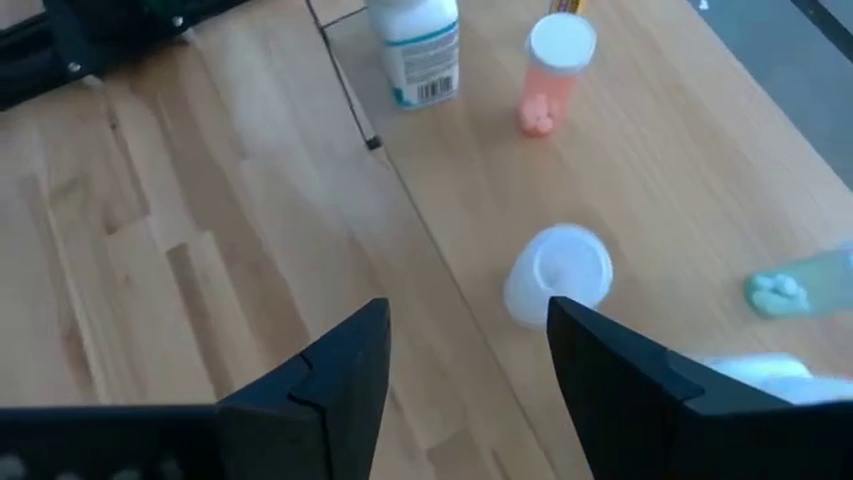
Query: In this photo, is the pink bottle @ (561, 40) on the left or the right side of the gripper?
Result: right
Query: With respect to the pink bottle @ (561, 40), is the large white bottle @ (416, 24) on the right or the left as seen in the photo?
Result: left
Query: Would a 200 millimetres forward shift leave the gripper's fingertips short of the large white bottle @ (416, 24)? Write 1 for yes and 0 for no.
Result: 0
